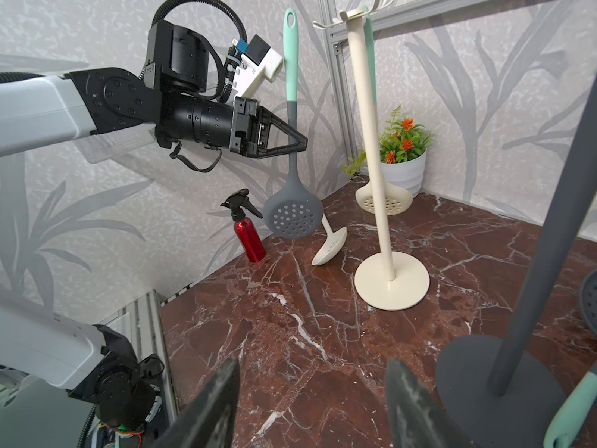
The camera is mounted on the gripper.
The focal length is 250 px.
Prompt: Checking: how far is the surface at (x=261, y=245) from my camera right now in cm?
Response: 65.4 cm

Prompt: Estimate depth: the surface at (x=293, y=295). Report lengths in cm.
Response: 53.5 cm

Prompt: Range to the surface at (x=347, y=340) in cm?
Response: 42.3 cm

